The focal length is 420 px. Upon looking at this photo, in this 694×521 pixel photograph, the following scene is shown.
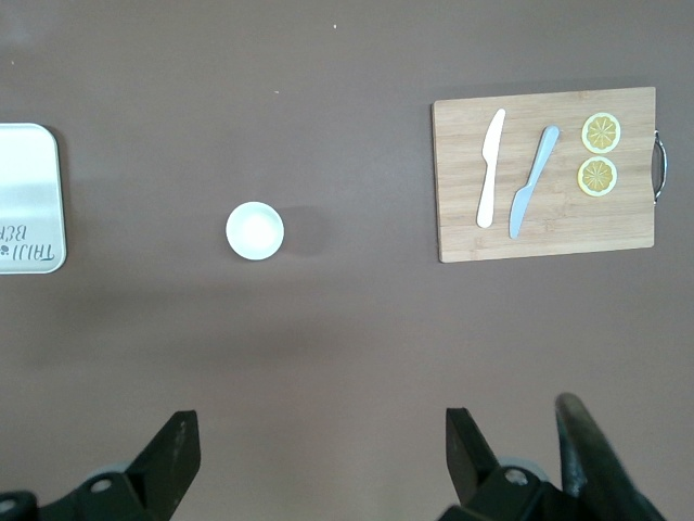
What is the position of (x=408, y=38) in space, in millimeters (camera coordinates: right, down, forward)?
(86, -329, 614)

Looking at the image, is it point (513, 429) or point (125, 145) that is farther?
point (513, 429)

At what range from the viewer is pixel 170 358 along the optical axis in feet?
2.150

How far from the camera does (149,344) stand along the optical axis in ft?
2.141

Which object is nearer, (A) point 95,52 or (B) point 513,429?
(A) point 95,52

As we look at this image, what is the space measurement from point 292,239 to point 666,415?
0.669m

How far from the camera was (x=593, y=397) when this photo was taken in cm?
67.4

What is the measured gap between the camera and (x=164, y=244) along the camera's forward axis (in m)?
0.638

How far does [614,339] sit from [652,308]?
3.00 inches

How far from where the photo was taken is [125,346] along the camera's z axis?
0.652m

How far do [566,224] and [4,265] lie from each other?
2.817 feet

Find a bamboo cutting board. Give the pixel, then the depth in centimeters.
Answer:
[629,232], 64.0 centimeters

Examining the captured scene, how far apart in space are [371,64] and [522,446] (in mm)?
646

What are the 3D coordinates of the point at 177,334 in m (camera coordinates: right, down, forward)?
(-0.268, 0.113, 0.652)

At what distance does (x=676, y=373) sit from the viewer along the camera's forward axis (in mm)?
672

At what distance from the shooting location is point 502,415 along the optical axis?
0.674 metres

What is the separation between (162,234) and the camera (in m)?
0.637
